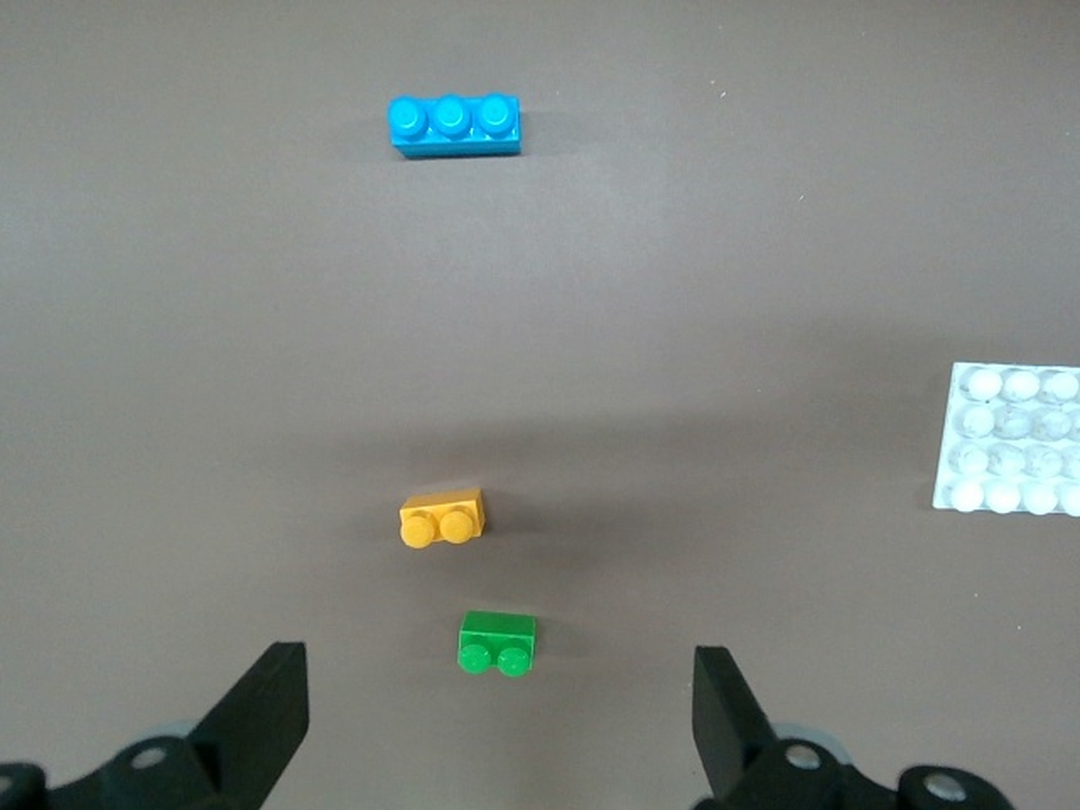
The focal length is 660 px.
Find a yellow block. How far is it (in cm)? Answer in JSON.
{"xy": [441, 515], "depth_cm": 52.8}
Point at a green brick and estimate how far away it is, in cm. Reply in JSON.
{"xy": [500, 640], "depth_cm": 54.1}
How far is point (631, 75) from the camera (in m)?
0.50
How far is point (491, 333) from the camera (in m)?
0.54
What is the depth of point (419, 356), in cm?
53.9
